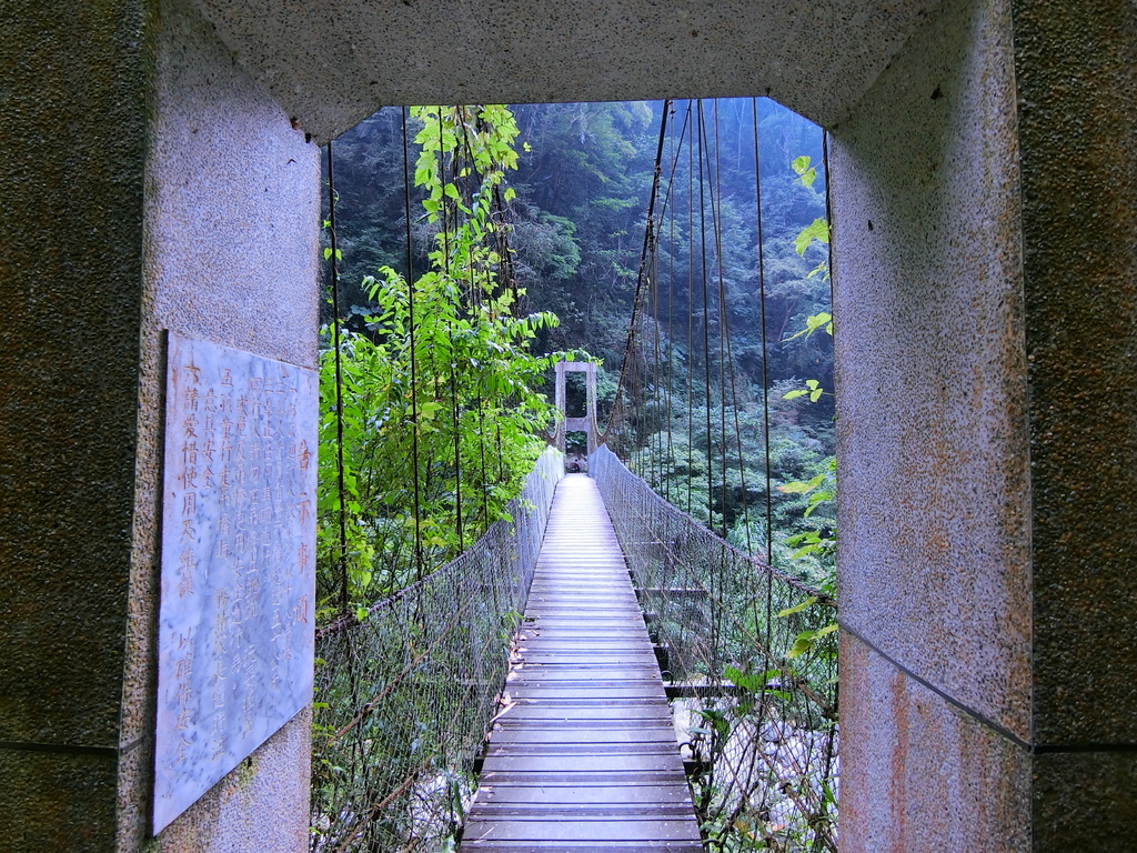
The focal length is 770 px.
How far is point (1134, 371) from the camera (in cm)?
136.2
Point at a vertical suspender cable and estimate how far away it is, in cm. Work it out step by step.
Pixel: (413, 339)
Edges: (403, 110), (420, 578)
Size in pixels = √((420 − 403)² + (578 − 110)²) = 468 px
Physical size ≈ 200.8 cm
Distance from the camera = focal length × physical size / size in pixels = 770 × 200.8 / 468 = 330.4 cm
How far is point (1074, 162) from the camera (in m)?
1.363
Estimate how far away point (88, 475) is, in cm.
141.7
